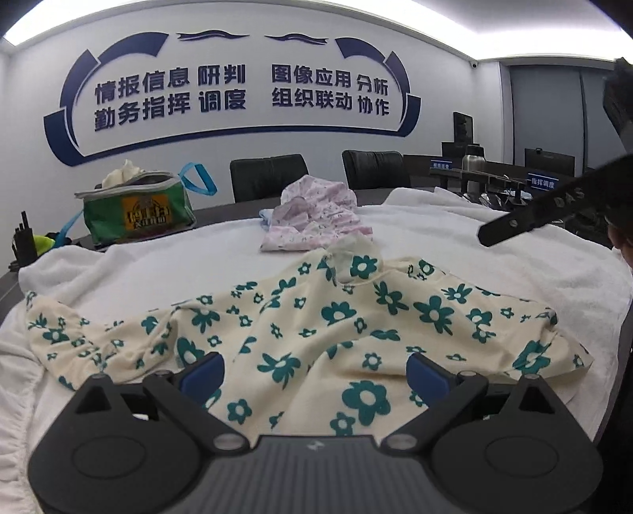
- If you stretched a string from pixel (508, 318) straight to pixel (463, 320), how long would it be?
- The direct distance between pixel (508, 318) and pixel (463, 320) works out to 6.3 cm.
- Find the real distance, not the image one, between pixel (362, 349) and pixel (292, 66).
- The distance from pixel (362, 349) to pixel (292, 66) is 303.4 cm.
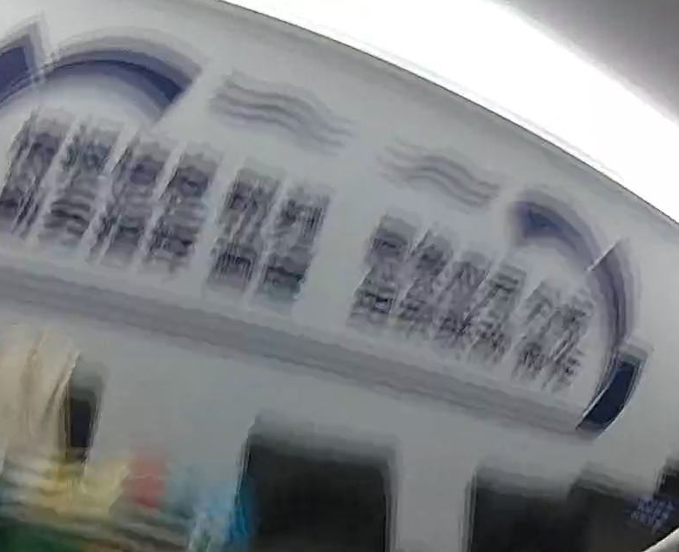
- If you stretched a string from pixel (306, 361) straight to pixel (9, 121), how long would it be?
- The direct distance between pixel (306, 361) and pixel (9, 121) works out to 173.2 cm.
- Find the real distance, not the image one, between pixel (444, 46) and pixel (29, 49).
- The distance from pixel (444, 46) to pixel (29, 49) is 197.1 cm.
